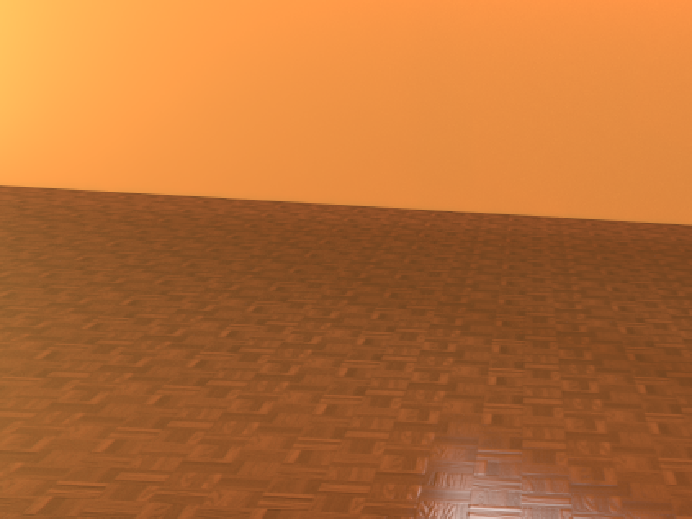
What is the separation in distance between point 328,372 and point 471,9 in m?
4.20

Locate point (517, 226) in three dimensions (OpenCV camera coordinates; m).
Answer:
(0.89, -0.17, 7.53)

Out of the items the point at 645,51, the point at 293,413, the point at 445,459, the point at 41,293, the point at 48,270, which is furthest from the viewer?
the point at 645,51

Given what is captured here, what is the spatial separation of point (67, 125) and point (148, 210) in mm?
1036

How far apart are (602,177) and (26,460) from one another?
5219 millimetres

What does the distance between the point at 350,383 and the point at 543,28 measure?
14.2 ft

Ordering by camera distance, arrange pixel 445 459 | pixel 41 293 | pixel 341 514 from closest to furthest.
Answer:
pixel 341 514
pixel 445 459
pixel 41 293

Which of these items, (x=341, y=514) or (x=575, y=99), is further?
(x=575, y=99)

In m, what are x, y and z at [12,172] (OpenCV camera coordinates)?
(-1.84, -0.49, 8.37)

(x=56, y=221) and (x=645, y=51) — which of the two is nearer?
(x=56, y=221)

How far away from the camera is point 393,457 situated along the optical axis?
334 centimetres

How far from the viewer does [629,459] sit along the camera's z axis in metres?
3.36

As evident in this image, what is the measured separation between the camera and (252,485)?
3.11m

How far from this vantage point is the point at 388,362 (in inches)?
169

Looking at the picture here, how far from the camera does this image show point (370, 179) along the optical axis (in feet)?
26.6

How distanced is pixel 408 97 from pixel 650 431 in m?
4.63

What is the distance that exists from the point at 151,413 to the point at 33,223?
3.42 metres

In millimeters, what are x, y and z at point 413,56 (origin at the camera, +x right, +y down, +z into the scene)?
(366, -1120, 7992)

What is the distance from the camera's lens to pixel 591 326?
4.93 m

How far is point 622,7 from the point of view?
7806 millimetres

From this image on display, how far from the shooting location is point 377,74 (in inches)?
316

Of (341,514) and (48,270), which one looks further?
(48,270)

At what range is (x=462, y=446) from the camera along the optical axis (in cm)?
344
